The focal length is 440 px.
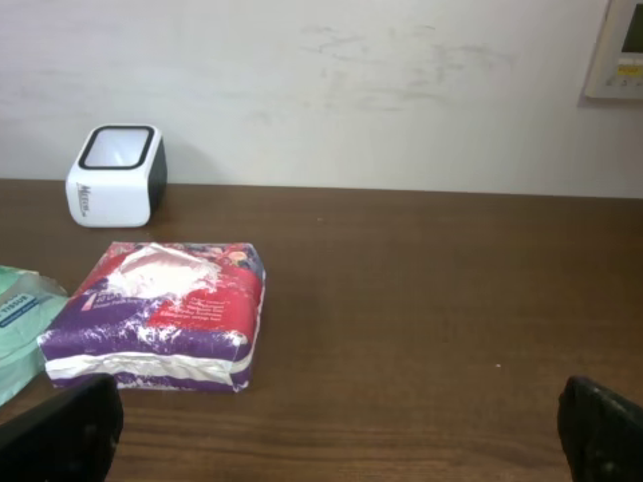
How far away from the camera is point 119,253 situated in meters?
0.351

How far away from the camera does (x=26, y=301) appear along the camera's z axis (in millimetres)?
331

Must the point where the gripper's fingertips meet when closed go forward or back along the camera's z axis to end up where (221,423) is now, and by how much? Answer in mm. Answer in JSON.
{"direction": "forward", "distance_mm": 189}

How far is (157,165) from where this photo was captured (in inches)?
21.30

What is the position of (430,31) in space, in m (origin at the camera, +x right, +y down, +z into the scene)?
(0.135, -0.259, 0.530)

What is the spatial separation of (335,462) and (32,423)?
22.3cm

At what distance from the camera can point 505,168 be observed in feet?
2.014

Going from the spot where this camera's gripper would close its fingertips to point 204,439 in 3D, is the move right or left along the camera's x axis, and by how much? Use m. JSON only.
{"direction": "left", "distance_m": 0.076}

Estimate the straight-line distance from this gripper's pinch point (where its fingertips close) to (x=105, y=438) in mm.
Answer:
48

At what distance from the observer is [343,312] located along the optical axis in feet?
1.262

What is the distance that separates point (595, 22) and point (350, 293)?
458 millimetres

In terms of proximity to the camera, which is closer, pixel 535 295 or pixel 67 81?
pixel 535 295

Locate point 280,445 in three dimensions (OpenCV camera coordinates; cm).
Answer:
(-2.5, 12.8, 27.2)

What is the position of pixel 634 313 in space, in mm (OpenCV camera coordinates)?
(290, 68, 391)

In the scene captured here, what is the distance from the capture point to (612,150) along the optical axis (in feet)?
1.957

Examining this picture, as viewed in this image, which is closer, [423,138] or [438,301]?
[438,301]

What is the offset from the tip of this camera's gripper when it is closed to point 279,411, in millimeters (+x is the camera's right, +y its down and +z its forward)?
(-31, 80, 198)

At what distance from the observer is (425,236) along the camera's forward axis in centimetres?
51.0

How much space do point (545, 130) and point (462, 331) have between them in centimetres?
36.9

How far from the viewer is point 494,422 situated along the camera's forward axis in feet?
0.942

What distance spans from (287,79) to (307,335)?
1.160 ft

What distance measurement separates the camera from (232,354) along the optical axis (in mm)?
285

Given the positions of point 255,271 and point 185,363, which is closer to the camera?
point 185,363

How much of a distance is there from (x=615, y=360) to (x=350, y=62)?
43.5cm

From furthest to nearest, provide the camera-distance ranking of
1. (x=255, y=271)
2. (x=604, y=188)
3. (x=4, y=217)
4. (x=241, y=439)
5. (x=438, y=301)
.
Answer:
(x=604, y=188)
(x=4, y=217)
(x=438, y=301)
(x=255, y=271)
(x=241, y=439)

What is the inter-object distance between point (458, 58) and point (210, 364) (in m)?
0.474

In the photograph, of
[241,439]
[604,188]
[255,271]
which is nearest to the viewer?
[241,439]
